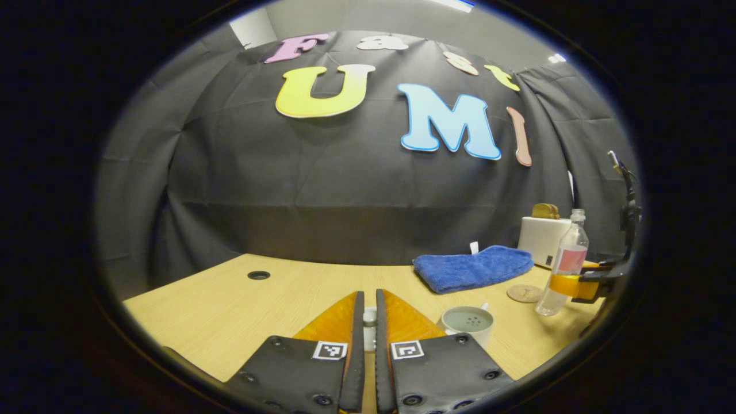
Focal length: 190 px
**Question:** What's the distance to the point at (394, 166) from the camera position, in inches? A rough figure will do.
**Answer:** 20 inches

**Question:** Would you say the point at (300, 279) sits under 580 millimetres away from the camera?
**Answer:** Yep

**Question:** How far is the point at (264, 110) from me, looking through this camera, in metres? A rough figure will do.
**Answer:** 0.47 metres

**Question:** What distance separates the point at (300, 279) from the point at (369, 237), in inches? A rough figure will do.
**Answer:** 9 inches

